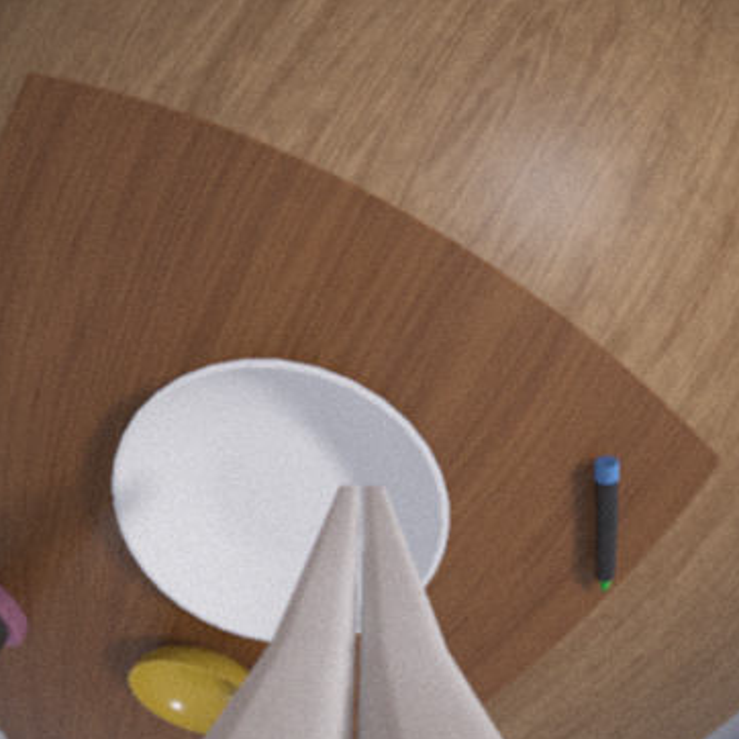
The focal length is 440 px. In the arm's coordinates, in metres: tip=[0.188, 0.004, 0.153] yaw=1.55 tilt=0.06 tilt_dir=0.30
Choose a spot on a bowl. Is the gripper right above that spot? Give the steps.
Bowl: pixel (264, 484)
Going straight down, the gripper lands at: (359, 399)
Error right in the picture ≈ -0.056 m
Error up in the picture ≈ -0.064 m
Picture right, in the arm's axes = (cos(yaw), sin(yaw)) = (cos(1.55), sin(1.55)) = (0.021, 1.000)
Picture up, in the arm's axes = (-sin(yaw), cos(yaw)) = (-1.000, 0.021)
Move = error right × picture right + error up × picture up = -0.056 × (0.021, 1.000) + (-0.064) × (-1.000, 0.021) = (0.063, -0.057) m
Goal = tip + move = (0.188, 0.004) + (0.063, -0.057) = (0.251, -0.053) m
Distance to move = √(0.063² + (-0.057)²) = 0.085 m
Lined up (within 0.02 m)? 0.085 ≥ 0.02, so no
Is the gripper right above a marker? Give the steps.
Marker: pixel (607, 519)
Going straight down, the gripper lands at: (359, 399)
Error right in the picture ≈ 0.164 m
Error up in the picture ≈ -0.084 m
Picture right, in the arm's axes = (cos(yaw), sin(yaw)) = (cos(1.55), sin(1.55)) = (0.021, 1.000)
Picture up, in the arm's axes = (-sin(yaw), cos(yaw)) = (-1.000, 0.021)
Move = error right × picture right + error up × picture up = 0.164 × (0.021, 1.000) + (-0.084) × (-1.000, 0.021) = (0.087, 0.162) m
Goal = tip + move = (0.188, 0.004) + (0.087, 0.162) = (0.275, 0.166) m
Distance to move = √(0.087² + 0.162²) = 0.184 m
Lined up (within 0.02 m)? 0.184 ≥ 0.02, so no
